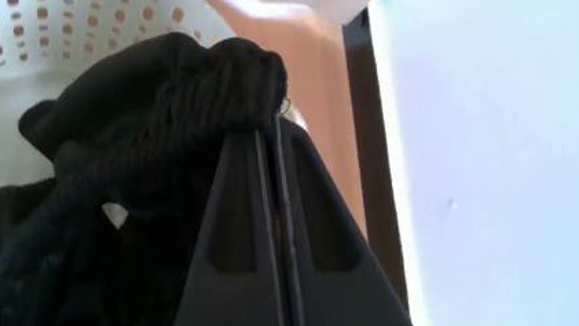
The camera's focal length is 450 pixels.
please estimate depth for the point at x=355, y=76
Its depth is about 99.8 centimeters.
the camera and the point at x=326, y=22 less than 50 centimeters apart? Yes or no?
no
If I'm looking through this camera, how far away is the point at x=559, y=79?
I'd say 60.3 centimeters.
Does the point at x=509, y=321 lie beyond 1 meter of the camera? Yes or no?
no
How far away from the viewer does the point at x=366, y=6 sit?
Looks like 97.4 centimeters.
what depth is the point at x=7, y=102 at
63.8 centimeters from the camera.
